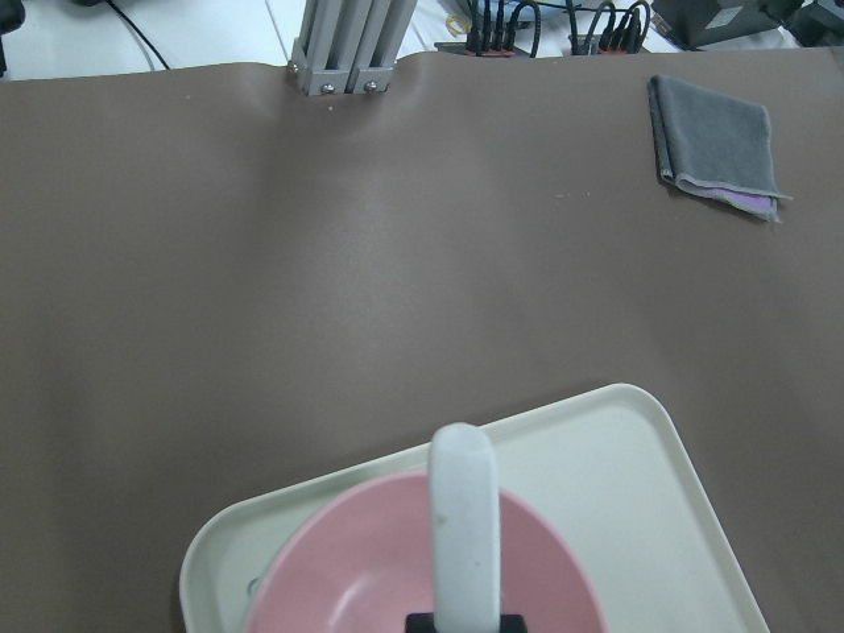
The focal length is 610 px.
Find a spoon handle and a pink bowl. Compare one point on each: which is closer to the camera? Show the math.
Spoon handle: at (463, 528), depth ≈ 13.8 cm
Pink bowl: at (358, 575), depth ≈ 26.5 cm
Comparison: 13.8 < 26.5
Closer to the camera: spoon handle
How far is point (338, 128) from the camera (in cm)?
42.8
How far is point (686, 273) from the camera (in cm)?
48.4
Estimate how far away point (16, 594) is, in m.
0.27
